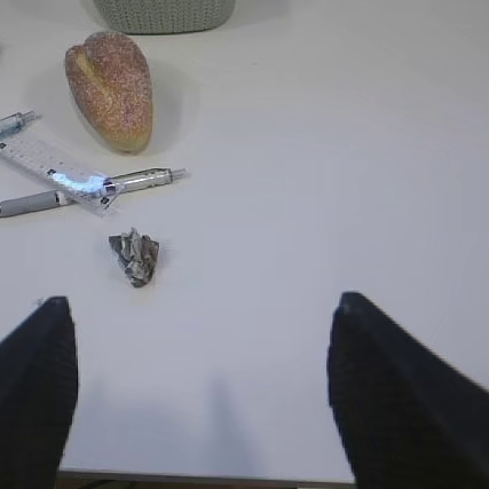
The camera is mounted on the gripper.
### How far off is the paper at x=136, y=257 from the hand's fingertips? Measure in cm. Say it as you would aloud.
twenty-four centimetres

